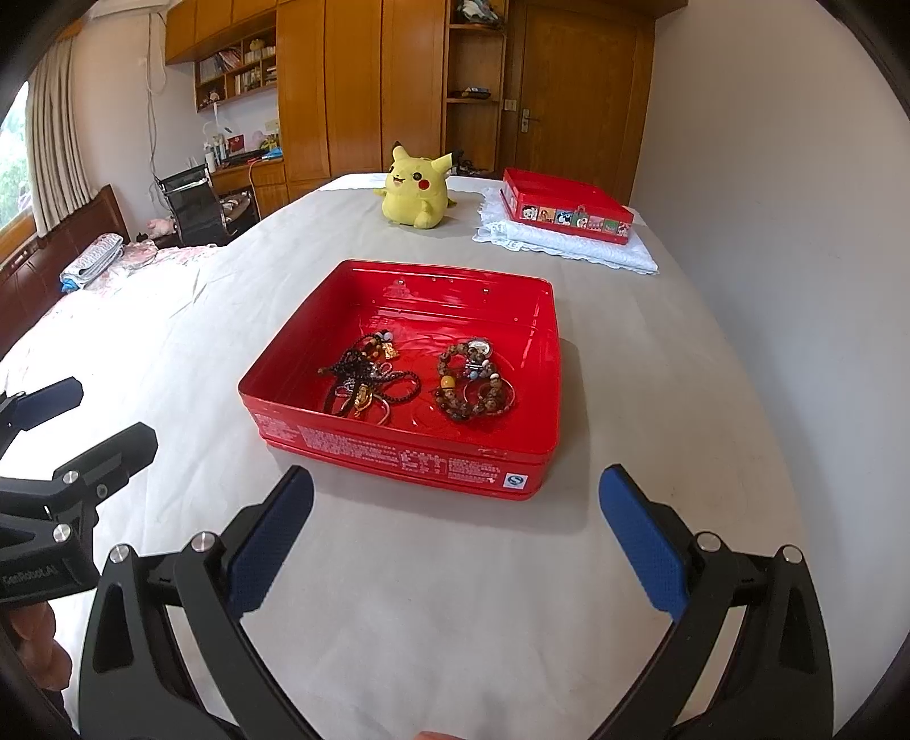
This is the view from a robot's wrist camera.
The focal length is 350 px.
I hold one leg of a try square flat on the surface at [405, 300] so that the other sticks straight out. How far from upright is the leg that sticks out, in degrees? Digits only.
80
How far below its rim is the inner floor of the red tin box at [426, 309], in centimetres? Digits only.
6.3
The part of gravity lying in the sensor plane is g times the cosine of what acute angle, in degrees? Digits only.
44
